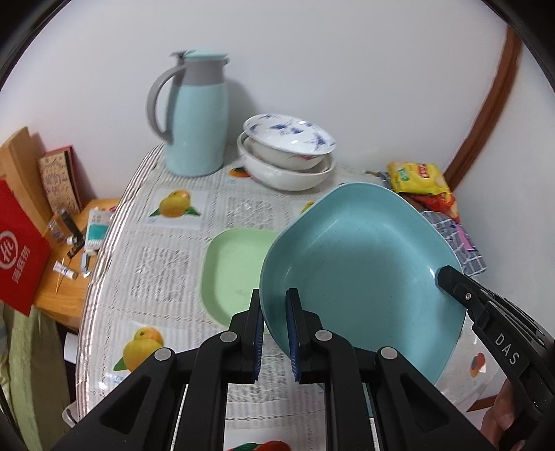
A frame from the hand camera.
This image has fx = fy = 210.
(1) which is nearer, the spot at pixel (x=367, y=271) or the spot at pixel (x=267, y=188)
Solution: The spot at pixel (x=367, y=271)
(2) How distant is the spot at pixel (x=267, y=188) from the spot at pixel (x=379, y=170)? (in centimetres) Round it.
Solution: 40cm
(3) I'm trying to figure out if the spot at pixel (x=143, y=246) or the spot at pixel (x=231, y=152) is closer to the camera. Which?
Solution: The spot at pixel (x=143, y=246)
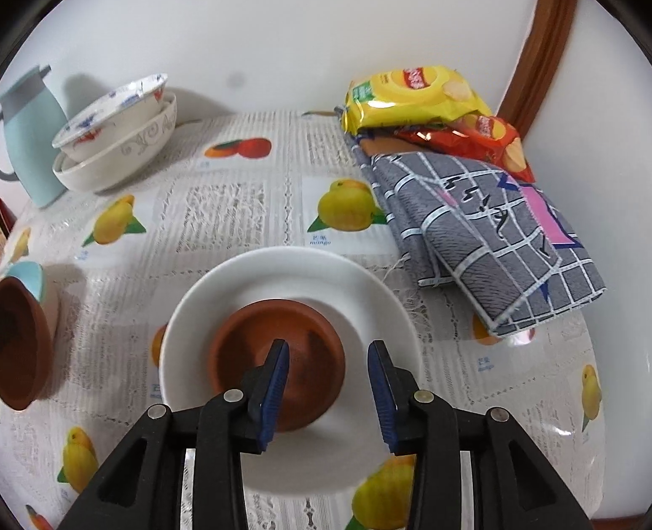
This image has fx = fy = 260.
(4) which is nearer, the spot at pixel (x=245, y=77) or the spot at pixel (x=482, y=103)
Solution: The spot at pixel (x=482, y=103)
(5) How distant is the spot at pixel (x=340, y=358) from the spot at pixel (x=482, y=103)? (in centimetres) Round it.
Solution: 32cm
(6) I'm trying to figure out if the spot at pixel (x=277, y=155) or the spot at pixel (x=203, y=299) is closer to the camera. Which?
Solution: The spot at pixel (x=203, y=299)
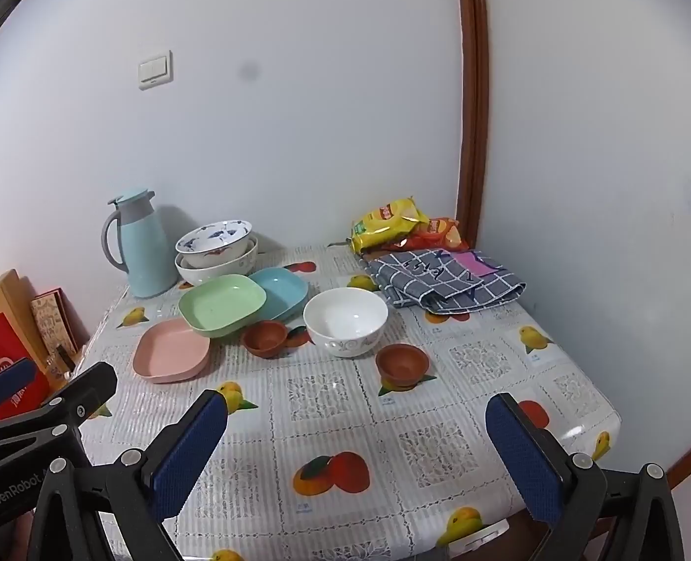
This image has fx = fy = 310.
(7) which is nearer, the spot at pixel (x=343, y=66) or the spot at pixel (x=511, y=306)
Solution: The spot at pixel (x=511, y=306)
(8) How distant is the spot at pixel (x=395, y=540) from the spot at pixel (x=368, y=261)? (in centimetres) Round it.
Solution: 54cm
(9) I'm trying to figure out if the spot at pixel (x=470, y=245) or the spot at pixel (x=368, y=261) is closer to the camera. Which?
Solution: The spot at pixel (x=368, y=261)
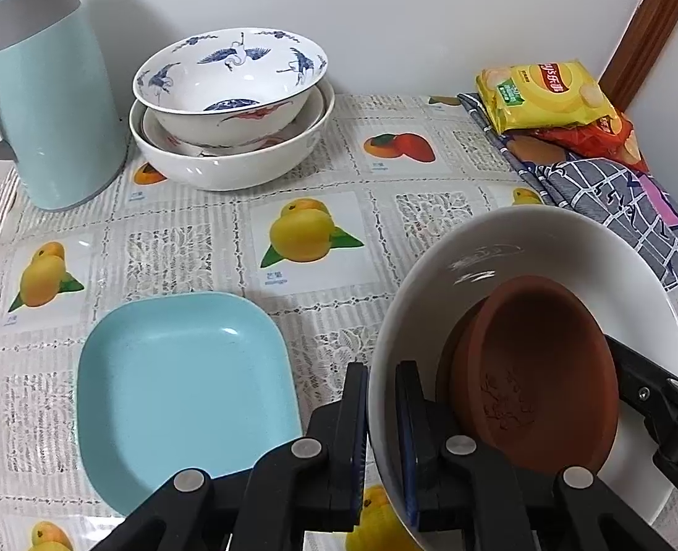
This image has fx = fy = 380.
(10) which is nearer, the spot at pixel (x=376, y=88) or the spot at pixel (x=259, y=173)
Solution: The spot at pixel (x=259, y=173)
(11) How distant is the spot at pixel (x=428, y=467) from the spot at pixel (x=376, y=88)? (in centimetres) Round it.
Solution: 50cm
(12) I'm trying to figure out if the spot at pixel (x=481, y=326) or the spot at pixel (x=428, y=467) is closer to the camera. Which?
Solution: The spot at pixel (x=428, y=467)
